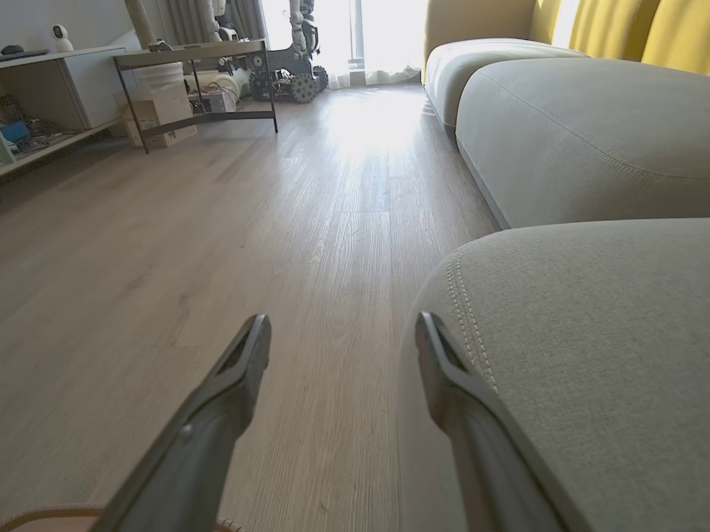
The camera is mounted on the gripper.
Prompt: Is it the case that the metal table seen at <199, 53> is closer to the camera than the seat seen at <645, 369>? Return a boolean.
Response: False

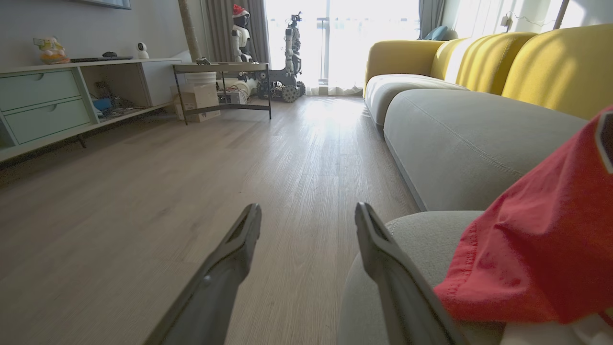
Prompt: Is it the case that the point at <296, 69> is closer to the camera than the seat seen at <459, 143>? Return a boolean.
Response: False

